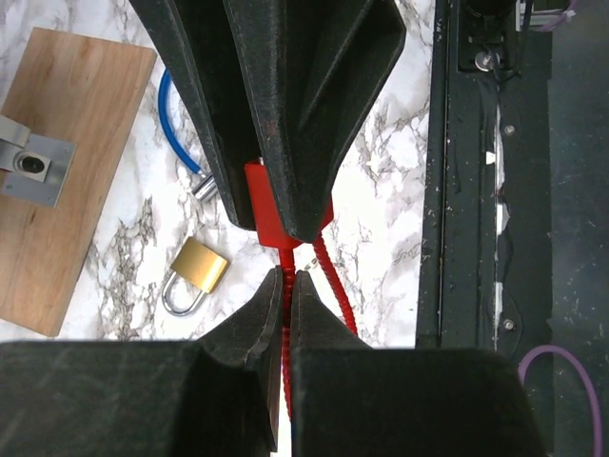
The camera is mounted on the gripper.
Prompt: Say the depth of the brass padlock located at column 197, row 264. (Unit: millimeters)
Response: Its depth is about 488 mm.

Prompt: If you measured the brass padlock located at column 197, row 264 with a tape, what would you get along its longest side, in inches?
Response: I'd say 4.0 in.

